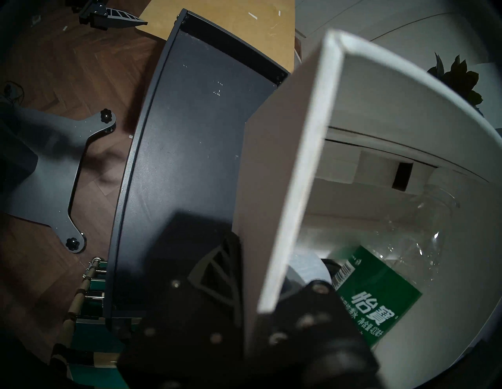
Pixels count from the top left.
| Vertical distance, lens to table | 0.40 metres. |
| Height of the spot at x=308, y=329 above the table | 0.37 metres. |
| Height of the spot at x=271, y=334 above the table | 0.36 metres. |
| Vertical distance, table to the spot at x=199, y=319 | 0.34 metres. |
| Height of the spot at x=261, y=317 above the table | 0.36 metres. |
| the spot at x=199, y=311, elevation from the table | 0.34 metres. |
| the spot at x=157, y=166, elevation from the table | 0.00 metres. |
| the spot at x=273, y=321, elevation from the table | 0.36 metres. |
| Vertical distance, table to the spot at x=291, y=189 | 0.37 metres. |
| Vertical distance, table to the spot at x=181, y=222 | 0.00 metres. |
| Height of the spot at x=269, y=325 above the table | 0.36 metres. |
